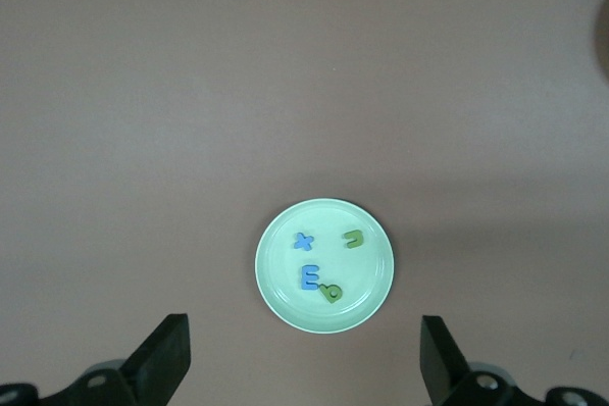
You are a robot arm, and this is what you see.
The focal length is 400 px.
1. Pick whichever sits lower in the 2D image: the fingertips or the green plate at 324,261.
The fingertips.
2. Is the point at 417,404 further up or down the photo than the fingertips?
Down.
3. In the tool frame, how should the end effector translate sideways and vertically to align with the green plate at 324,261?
0.2 centimeters to the right / 8.4 centimeters down.
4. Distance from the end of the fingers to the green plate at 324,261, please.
43.0 centimeters.
